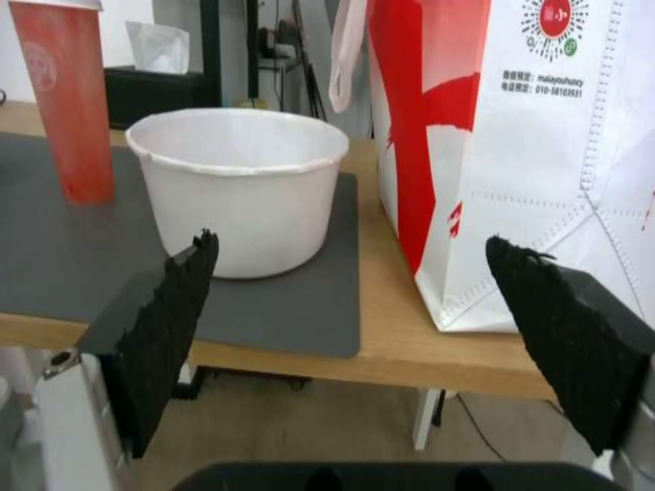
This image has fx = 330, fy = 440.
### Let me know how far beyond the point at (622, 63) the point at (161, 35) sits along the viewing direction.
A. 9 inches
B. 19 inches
B

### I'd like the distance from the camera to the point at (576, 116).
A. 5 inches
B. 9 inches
B

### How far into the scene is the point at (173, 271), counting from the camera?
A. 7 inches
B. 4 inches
B

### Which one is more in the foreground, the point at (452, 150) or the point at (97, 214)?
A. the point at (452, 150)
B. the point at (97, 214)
A

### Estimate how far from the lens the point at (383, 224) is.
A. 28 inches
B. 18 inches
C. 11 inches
B

